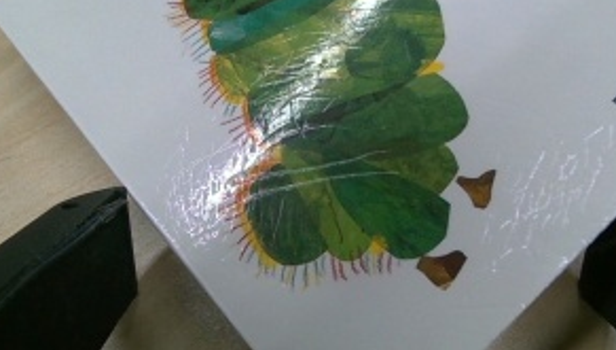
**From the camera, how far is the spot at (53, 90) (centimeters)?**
Around 9.4 centimeters.

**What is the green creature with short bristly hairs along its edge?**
An illustrated caterpillar

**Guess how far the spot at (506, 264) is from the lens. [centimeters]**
Roughly 7.0 centimeters from the viewpoint.

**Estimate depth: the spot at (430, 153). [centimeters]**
Depth: 7.7 centimeters.

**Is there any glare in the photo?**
Yes, on the shiny printed surface

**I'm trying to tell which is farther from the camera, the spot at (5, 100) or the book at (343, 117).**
The spot at (5, 100) is further.

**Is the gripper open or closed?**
Open

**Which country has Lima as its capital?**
Peru

